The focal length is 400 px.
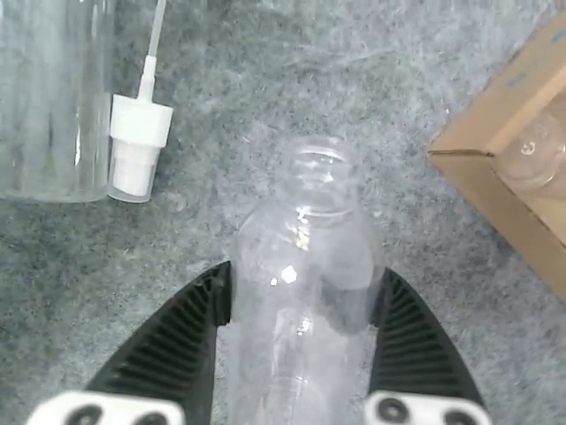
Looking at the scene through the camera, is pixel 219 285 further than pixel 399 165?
No

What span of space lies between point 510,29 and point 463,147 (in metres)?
0.077

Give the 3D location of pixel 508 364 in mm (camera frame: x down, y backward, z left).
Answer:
(78, -207, -112)

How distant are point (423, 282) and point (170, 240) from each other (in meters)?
0.123

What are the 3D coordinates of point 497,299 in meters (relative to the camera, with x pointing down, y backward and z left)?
(0.043, -0.201, -0.103)

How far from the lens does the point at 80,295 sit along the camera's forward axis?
18.6 cm

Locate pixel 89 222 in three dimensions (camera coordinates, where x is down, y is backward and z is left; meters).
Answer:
(0.004, -0.181, 0.091)

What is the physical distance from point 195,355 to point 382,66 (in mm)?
147

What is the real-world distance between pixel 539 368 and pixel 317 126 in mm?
171

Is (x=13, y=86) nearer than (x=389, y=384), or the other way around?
(x=389, y=384)

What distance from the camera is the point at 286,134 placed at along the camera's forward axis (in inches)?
7.17

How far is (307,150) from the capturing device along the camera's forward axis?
180 mm

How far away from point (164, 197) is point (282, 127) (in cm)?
6.3

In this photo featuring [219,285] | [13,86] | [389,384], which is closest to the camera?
[389,384]

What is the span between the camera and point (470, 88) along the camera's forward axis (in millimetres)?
186

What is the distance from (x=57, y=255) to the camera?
182 millimetres

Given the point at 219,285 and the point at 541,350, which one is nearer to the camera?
the point at 219,285

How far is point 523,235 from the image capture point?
17.0 centimetres

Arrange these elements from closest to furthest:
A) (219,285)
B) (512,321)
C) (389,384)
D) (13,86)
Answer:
1. (389,384)
2. (219,285)
3. (13,86)
4. (512,321)

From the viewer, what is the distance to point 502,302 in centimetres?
20.2

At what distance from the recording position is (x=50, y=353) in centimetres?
18.9

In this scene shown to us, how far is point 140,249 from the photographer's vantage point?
0.604 ft

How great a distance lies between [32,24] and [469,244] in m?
0.211
